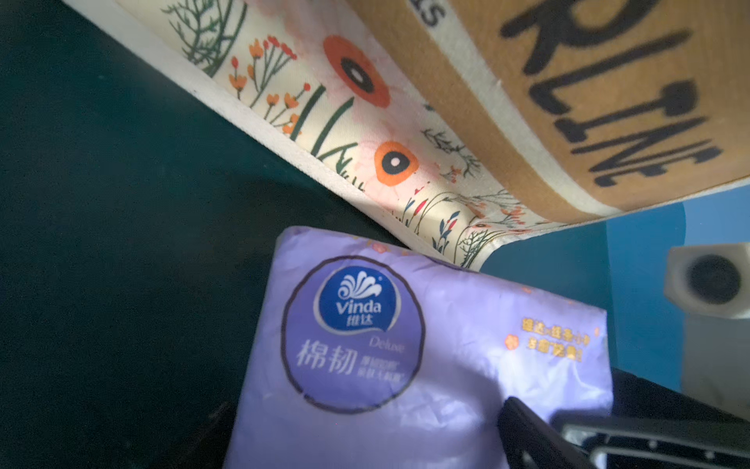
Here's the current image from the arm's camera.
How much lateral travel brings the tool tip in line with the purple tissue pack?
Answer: Right: 8 millimetres
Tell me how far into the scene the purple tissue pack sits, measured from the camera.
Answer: 81 millimetres
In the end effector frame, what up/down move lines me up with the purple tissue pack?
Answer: Up: 25 millimetres
